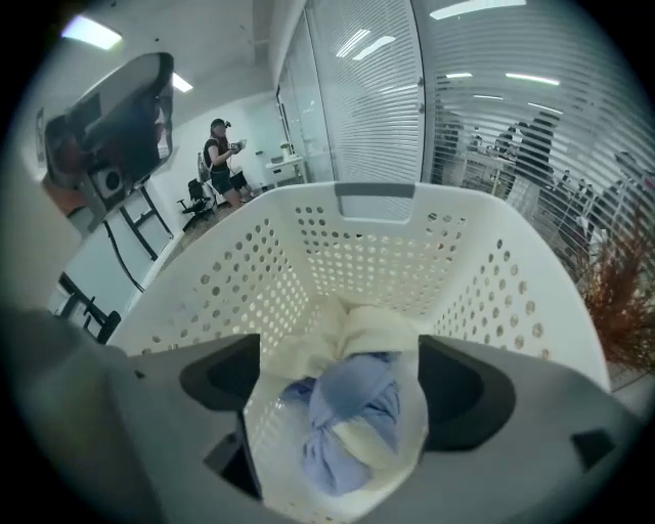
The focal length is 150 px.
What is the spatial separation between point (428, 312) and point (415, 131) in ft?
2.285

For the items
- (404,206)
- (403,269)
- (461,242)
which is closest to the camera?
(461,242)

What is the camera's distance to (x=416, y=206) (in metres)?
0.144

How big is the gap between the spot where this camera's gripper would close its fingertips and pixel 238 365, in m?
0.063

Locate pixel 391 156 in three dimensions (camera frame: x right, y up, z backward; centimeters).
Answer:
(31.7, 54.2, -68.4)

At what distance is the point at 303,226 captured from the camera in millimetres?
214

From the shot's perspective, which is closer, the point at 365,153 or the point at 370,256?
the point at 370,256

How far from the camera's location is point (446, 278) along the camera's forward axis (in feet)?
0.594

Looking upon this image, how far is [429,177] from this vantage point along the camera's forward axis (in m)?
0.546

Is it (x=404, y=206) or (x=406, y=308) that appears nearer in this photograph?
(x=406, y=308)

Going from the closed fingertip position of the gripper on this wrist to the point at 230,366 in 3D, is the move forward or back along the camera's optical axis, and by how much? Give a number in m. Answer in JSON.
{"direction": "back", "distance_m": 0.058}

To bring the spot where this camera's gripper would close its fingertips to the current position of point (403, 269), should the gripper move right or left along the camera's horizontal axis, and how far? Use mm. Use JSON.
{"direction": "right", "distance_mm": 107}

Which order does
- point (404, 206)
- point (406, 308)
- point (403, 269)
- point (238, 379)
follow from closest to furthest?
1. point (238, 379)
2. point (403, 269)
3. point (406, 308)
4. point (404, 206)

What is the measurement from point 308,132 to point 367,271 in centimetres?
215.8

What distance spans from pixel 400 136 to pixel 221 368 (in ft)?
2.901

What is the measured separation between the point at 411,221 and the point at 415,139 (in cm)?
64.0

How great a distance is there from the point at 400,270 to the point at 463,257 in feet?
0.269

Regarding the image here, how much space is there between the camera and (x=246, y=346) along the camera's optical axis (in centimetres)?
6.1

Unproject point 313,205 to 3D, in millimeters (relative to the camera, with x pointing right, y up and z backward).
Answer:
(-21, 69, -188)

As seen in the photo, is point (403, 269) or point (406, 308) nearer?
point (403, 269)

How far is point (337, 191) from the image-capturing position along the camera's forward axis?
6.51 inches

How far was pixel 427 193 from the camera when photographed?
0.132 meters

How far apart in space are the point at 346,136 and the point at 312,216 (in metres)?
1.178

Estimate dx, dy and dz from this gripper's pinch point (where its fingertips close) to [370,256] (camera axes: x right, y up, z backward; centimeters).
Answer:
(6.2, 5.8, -10.0)

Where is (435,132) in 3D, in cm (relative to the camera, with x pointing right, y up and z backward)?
(39.7, 48.4, -41.6)

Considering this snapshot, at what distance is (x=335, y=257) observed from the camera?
0.756 feet

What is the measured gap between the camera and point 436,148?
0.451m
